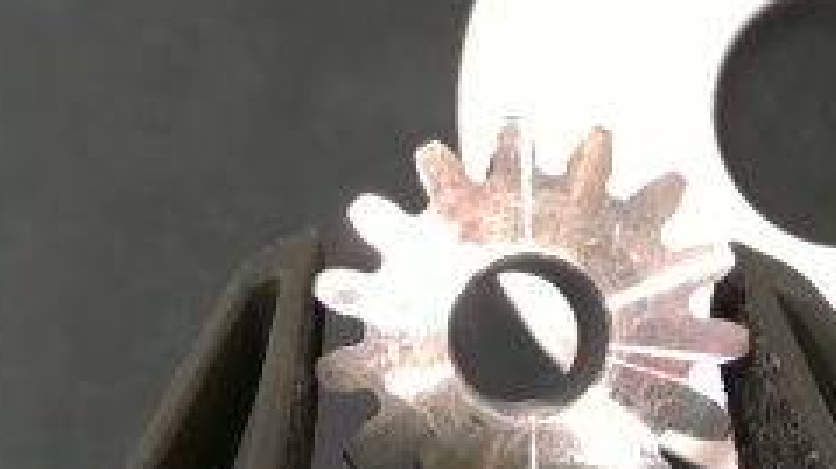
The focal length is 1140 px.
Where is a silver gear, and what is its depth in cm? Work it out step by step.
Pixel: (512, 453)
Edges: (360, 341), (741, 327)
Apparent size = √((741 - 360)² + (341 - 327)²) = 381 px
Actual size ≈ 3.6 cm
Distance from the camera = focal length · actual size / apparent size = 1140 · 3.6 / 381 = 10.8 cm
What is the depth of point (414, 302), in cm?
11.0
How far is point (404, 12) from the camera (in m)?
0.217
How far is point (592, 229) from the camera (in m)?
0.110
